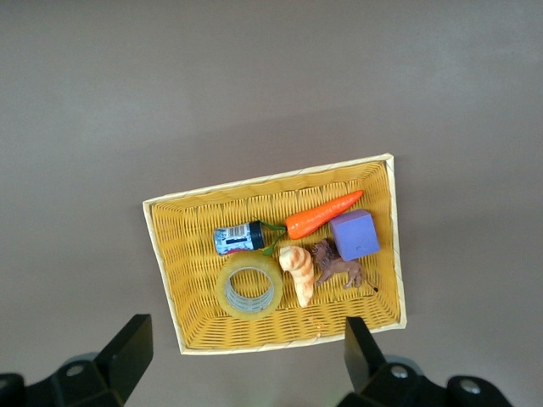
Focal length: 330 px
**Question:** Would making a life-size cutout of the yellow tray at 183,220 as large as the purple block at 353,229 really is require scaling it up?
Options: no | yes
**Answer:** no

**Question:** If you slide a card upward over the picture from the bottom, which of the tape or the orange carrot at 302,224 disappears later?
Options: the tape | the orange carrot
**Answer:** the orange carrot

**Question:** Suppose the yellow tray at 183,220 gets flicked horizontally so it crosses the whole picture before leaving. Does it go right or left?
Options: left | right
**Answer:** right

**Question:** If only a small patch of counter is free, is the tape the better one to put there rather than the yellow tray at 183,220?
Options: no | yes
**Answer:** yes

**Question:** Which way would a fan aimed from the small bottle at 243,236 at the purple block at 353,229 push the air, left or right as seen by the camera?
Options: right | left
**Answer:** right

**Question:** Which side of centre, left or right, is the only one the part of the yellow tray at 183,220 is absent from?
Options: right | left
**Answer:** right

